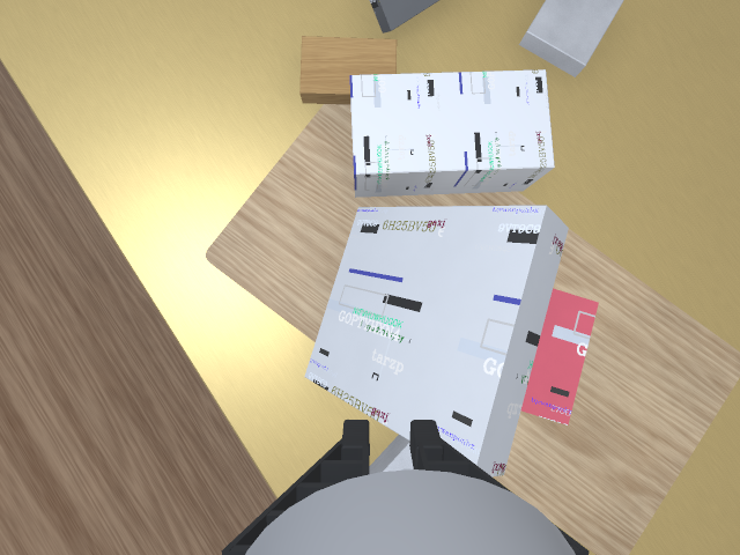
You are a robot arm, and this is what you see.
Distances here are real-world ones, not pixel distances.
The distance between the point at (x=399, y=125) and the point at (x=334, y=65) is 4.1 inches.
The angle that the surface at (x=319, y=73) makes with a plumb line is 90°.
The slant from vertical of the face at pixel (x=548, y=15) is 90°.
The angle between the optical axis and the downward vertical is 5°.
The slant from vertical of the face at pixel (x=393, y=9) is 53°.
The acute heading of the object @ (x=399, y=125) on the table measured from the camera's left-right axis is 3°.
